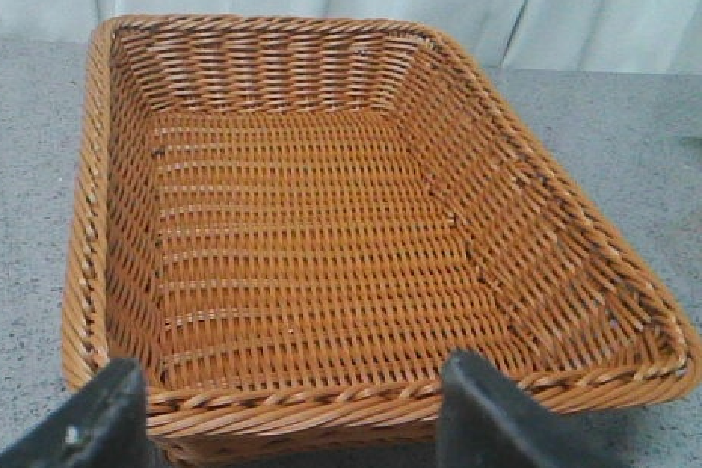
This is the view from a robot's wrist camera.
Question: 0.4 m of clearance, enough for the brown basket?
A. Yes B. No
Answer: A

